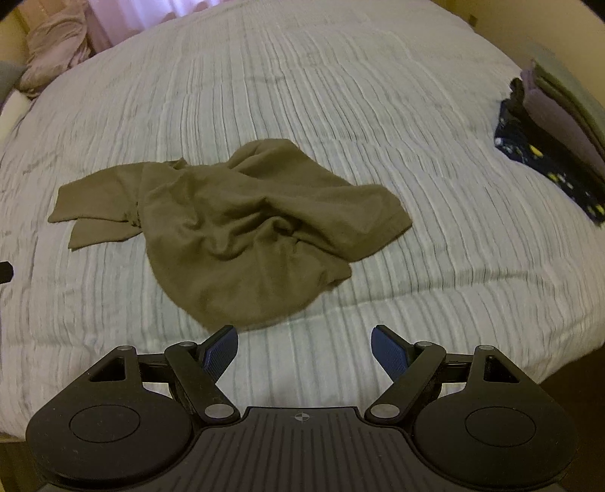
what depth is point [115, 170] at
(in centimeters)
About 47.7 cm from the camera.
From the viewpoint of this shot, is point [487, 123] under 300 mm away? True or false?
false
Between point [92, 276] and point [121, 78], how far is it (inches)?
Roughly 28.9 in in a straight line.
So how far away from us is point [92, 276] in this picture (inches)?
15.2 in from the camera.
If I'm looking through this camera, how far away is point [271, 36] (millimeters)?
Maybe 625 mm.
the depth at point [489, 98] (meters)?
Close to 0.480 m.
